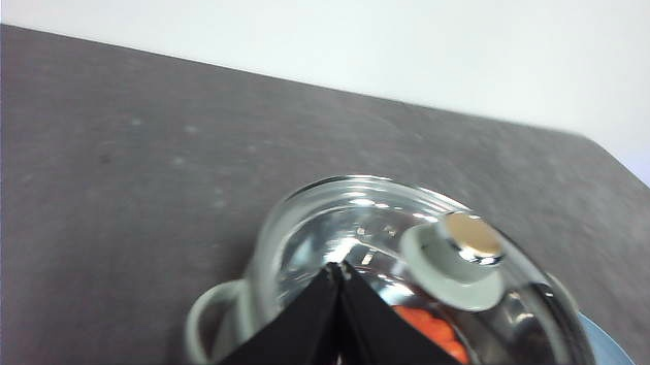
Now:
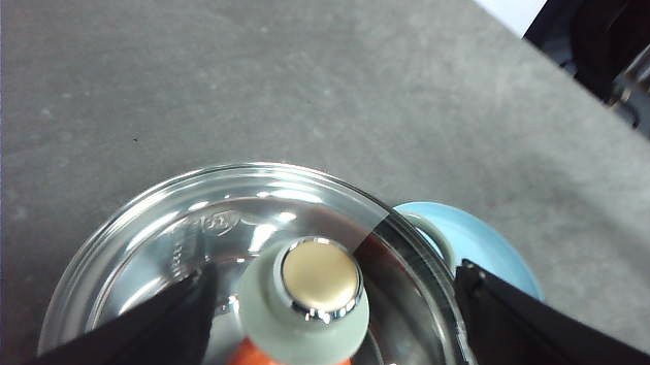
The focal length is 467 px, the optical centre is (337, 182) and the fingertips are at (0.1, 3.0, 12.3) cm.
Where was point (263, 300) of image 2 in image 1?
[421, 252]
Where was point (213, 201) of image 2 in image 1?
[376, 204]
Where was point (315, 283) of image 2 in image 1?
[469, 237]
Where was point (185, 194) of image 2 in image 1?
[353, 191]
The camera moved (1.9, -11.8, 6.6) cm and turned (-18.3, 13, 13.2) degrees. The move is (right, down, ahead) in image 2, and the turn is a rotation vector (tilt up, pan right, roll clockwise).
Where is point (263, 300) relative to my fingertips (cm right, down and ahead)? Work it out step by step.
Same point in image 1: (421, 252)
Lens distortion: small
Without the rotation = (421, 252) rotated by (18.3, -13, -13.2) degrees = (311, 94)
Shift in y = 94 − 300 = -206 px
Pixels from centre = 94 − 182 = -88 px
Depth = (focal length × move down − pixels from centre × move ahead) / shift = (467 × (-11.8) − (-88) × 6.6) / (-206) = (-5510.6 − (-580.8)) / (-206) = -4929.8 / (-206) = 23.9 cm
Right of the camera = (x − centre x) × depth / focal length = (263 − 337) × 23.9 / 467 = -3.8 cm
Down from the camera = (y − centre y) × depth / focal length = (300 − 182) × 23.9 / 467 = 6.0 cm
From the fingertips = (right, down, depth) − fingertips = (-3.8, 6.0, 23.9) − (0.1, 3.0, 12.3) = (-3.9, 3.0, 11.6) cm
Is that point where the fingertips would close? no
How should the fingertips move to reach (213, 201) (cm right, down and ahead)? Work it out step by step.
Same point in image 1: (376, 204)
Lens distortion: small
Without the rotation = (376, 204) rotated by (18.3, -13, -13.2) degrees = (255, 55)
Shift in y = 55 − 201 = -146 px
Pixels from centre = 55 − 182 = -127 px
Depth = (focal length × move down − pixels from centre × move ahead) / shift = (467 × (-11.8) − (-127) × 6.6) / (-146) = (-5510.6 − (-838.2)) / (-146) = -4672.4 / (-146) = 32.0 cm
Right of the camera = (x − centre x) × depth / focal length = (213 − 337) × 32.0 / 467 = -8.5 cm
Down from the camera = (y − centre y) × depth / focal length = (201 − 182) × 32.0 / 467 = 1.3 cm
From the fingertips = (right, down, depth) − fingertips = (-8.5, 1.3, 32.0) − (0.1, 3.0, 12.3) = (-8.6, -1.7, 19.7) cm
Is that point where the fingertips would close? no
